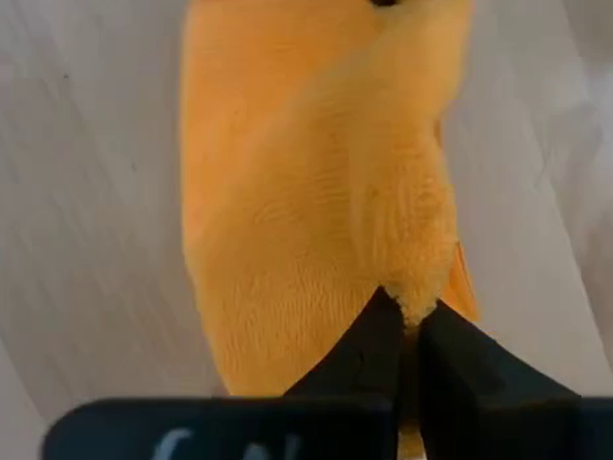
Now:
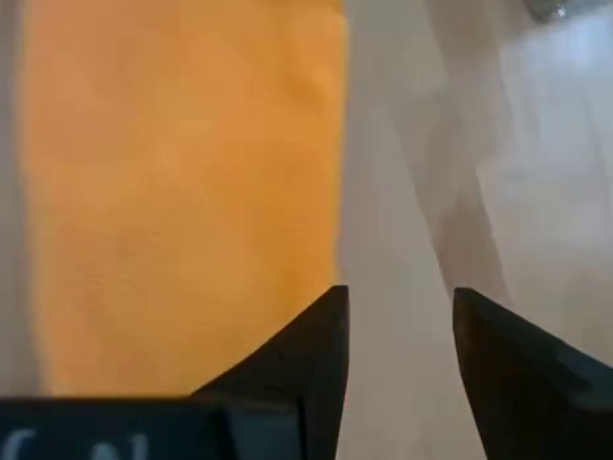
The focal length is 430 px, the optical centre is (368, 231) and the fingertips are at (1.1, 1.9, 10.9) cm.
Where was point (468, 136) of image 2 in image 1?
[611, 150]
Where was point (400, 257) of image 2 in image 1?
[544, 275]
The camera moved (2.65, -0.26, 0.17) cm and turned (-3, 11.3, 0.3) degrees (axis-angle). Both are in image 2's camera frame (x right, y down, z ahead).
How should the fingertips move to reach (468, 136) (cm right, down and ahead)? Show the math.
In image 1: (611, 150)
Lens distortion: small
Corrected for the turn = (611, 150) rotated by (3, -11.3, -0.3) degrees = (511, 133)
Disparity in x = 511 - 468 = 43 px
Pixels from centre = 511 - 368 = 143 px
Depth = (focal length * move right - pixels from centre * move ahead) / disparity = (430 * 2.65 - 143 * 0.17) / 43 = (1139.5 - 24.31) / 43 = 1115.19 / 43 = 25.9 cm
Right of the camera = (x - centre x) * depth / focal length = (468 - 368) * 25.9 / 430 = 6.0 cm
Down from the camera = (y - centre y) * depth / focal length = (136 - 231) * 25.9 / 430 = -5.7 cm
From the fingertips = (right, down, depth) - fingertips = (6.0, -5.7, 25.9) - (1.1, 1.9, 10.9) = (4.9, -7.6, 15.0) cm
Between the fingers? no
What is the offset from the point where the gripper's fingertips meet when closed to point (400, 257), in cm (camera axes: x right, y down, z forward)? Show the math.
In image 1: (544, 275)
Lens distortion: small
Corrected for the turn = (544, 275) rotated by (3, -11.3, -0.3) degrees = (451, 250)
Disparity in x = 451 - 400 = 51 px
Pixels from centre = 451 - 368 = 83 px
Depth = (focal length * move right - pixels from centre * move ahead) / disparity = (430 * 2.65 - 83 * 0.17) / 51 = (1139.5 - 14.11) / 51 = 1125.39 / 51 = 22.1 cm
Right of the camera = (x - centre x) * depth / focal length = (400 - 368) * 22.1 / 430 = 1.6 cm
Down from the camera = (y - centre y) * depth / focal length = (257 - 231) * 22.1 / 430 = 1.3 cm
From the fingertips = (right, down, depth) - fingertips = (1.6, 1.3, 22.1) - (1.1, 1.9, 10.9) = (0.5, -0.6, 11.2) cm
Between the fingers? no
